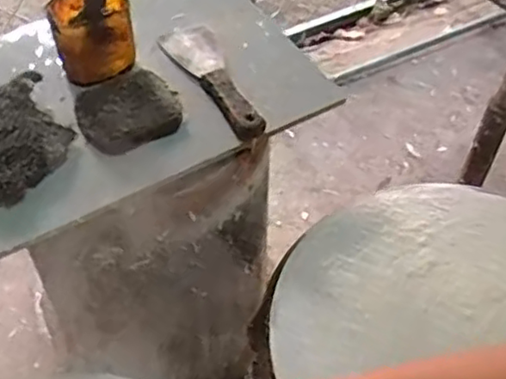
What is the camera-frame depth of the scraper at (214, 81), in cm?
79.6
